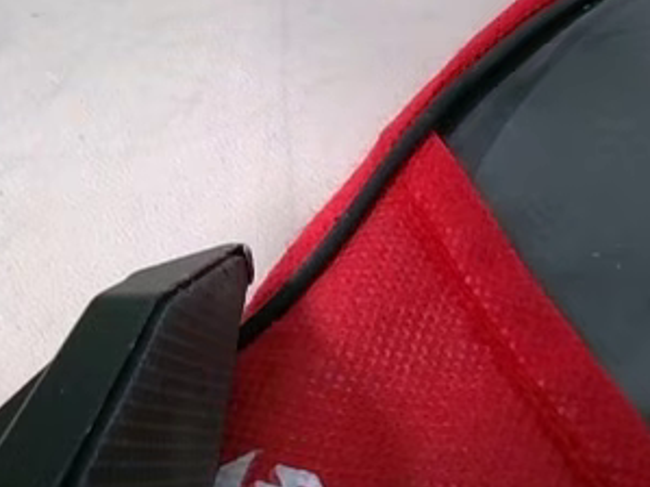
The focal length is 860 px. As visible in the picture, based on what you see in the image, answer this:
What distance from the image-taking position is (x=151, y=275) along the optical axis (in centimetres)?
8.7

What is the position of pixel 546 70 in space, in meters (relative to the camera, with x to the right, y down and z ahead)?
(0.030, -0.024, 0.114)

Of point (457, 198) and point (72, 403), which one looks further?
point (457, 198)

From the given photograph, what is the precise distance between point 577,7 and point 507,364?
55mm

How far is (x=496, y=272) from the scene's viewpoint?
0.326 ft

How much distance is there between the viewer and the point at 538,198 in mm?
106

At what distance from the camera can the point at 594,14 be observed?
0.383ft

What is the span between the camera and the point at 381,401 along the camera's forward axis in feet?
0.316

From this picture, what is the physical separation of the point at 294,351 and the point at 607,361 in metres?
0.036

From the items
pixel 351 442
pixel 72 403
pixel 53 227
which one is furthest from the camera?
pixel 53 227

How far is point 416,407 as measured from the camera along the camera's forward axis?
9.6 cm

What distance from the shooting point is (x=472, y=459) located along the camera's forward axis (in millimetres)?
92

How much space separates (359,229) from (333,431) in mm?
30

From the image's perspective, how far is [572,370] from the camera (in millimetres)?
93

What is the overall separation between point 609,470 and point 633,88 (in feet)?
0.172

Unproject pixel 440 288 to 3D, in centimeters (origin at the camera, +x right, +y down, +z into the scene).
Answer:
(1.4, 0.5, 10.3)

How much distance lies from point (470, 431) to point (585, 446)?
0.041 ft

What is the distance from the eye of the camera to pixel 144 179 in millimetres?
133

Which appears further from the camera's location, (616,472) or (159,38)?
(159,38)

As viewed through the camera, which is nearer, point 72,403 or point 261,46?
point 72,403

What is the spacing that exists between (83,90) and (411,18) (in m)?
0.055

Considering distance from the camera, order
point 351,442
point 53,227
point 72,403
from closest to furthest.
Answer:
point 72,403, point 351,442, point 53,227

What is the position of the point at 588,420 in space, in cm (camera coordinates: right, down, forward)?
(2.8, 1.9, 9.0)
